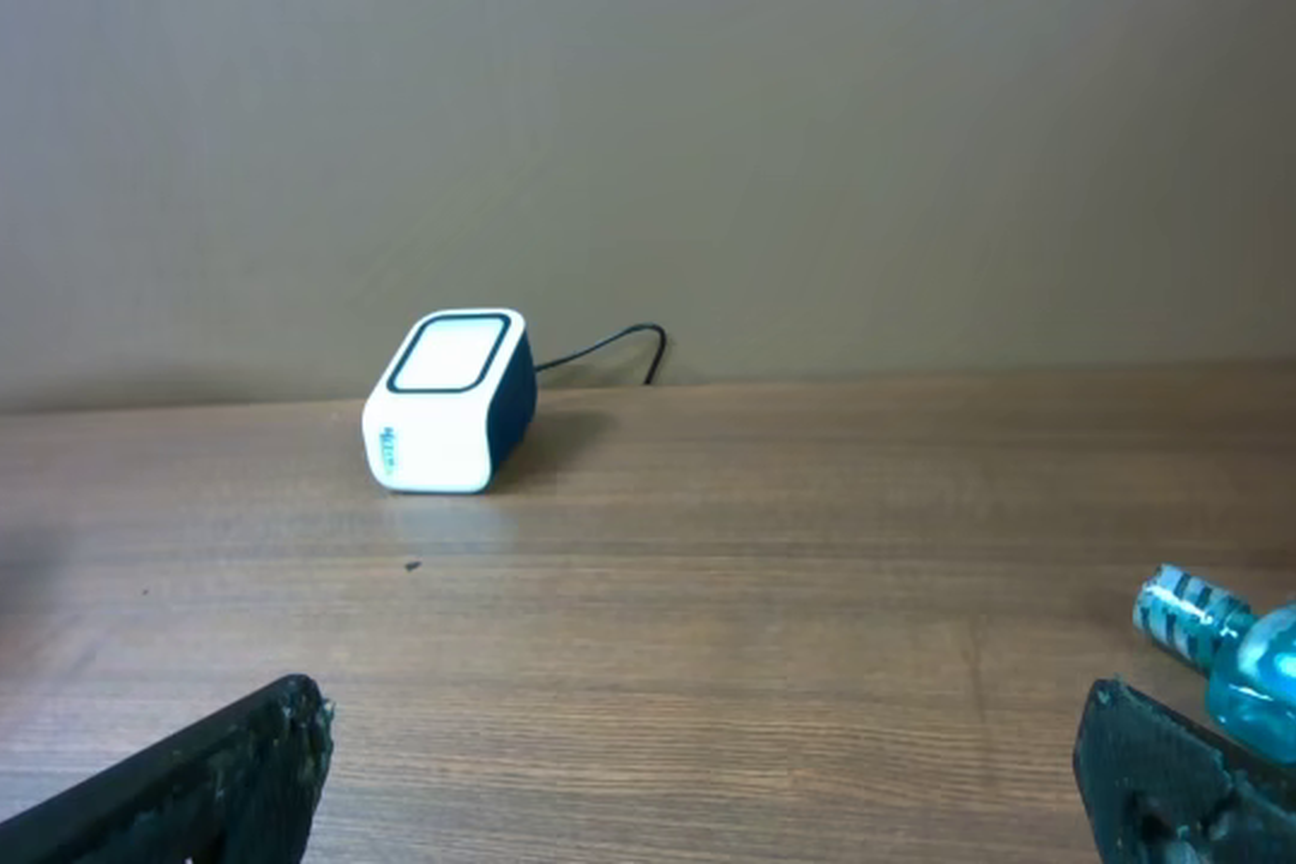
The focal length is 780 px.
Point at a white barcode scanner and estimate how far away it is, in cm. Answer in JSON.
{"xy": [452, 399], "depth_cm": 49.3}
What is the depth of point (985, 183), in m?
0.544
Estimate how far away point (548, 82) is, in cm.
54.4
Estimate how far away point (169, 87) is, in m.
0.574
